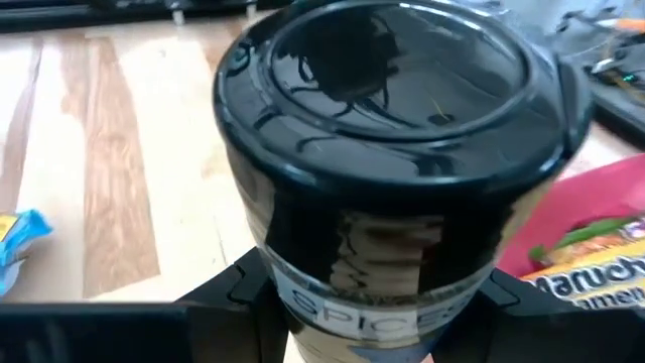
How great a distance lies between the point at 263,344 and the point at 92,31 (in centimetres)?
52.4

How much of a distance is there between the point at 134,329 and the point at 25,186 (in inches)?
12.25

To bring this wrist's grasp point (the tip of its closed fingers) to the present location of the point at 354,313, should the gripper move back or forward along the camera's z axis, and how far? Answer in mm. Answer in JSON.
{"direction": "back", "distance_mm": 48}

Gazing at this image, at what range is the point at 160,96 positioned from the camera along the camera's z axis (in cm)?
35.2

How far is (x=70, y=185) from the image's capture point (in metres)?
0.263

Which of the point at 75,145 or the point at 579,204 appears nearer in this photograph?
the point at 579,204

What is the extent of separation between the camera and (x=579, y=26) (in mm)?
2781

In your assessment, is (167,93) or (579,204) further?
(167,93)

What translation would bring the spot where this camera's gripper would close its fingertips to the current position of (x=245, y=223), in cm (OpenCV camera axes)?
(-7.1, 1.3, 14.5)

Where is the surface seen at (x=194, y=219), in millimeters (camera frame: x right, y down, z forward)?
(-100, 29, 253)

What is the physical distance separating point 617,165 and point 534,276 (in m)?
0.127

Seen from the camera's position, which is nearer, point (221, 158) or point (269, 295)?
point (269, 295)

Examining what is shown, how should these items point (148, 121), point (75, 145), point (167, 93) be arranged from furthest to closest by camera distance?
point (167, 93), point (148, 121), point (75, 145)

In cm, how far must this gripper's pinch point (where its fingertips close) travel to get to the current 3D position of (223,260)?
15.2

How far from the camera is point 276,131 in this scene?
0.154ft

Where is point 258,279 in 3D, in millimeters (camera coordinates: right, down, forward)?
(-13, 20, 68)

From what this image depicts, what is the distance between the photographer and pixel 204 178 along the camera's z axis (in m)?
0.280

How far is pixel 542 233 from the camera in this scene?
0.793 feet

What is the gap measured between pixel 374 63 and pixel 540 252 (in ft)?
0.788

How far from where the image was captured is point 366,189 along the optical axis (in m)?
0.042

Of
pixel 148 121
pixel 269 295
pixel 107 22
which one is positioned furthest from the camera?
pixel 107 22

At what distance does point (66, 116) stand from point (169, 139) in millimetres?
110

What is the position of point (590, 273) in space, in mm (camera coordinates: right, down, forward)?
(147, 50, 178)

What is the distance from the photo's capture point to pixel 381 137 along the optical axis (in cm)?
4.6

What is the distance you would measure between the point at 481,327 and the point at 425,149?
0.136 feet

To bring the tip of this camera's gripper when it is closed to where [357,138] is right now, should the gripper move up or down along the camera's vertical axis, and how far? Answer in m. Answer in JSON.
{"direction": "up", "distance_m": 0.025}

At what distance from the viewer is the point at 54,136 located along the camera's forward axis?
0.298 metres
